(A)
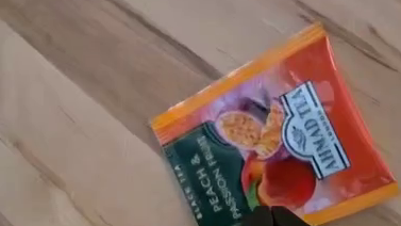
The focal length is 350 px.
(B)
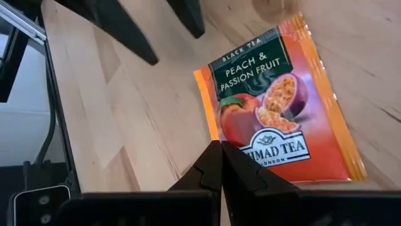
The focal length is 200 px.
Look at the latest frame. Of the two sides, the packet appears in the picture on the right.
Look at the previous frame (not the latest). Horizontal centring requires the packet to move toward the left.
